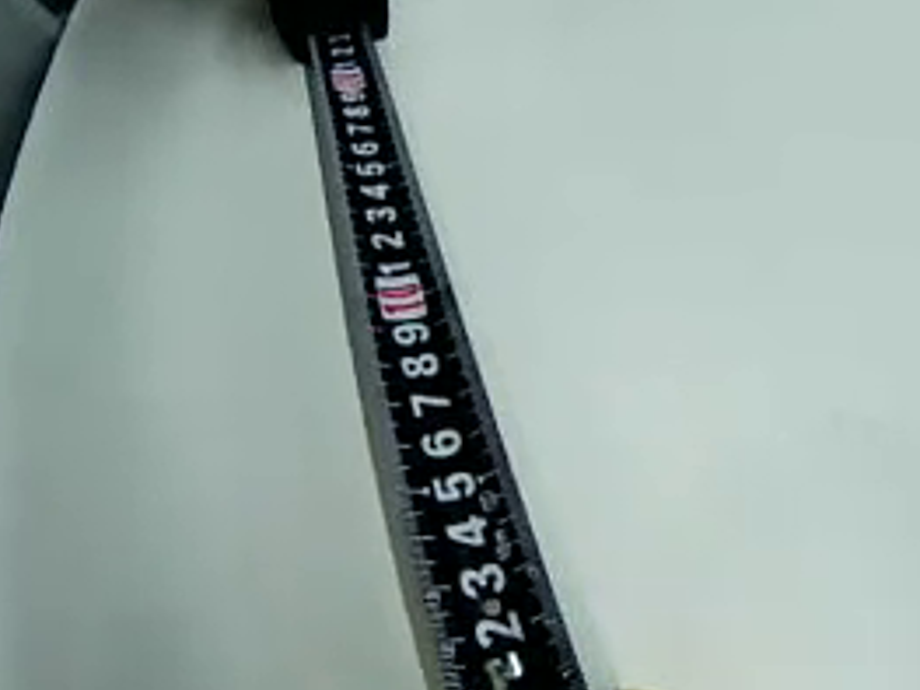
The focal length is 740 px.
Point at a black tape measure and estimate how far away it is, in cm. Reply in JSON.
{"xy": [515, 684], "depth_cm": 12.1}
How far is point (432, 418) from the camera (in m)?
0.151
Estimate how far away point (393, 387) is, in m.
0.156
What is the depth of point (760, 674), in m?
0.124
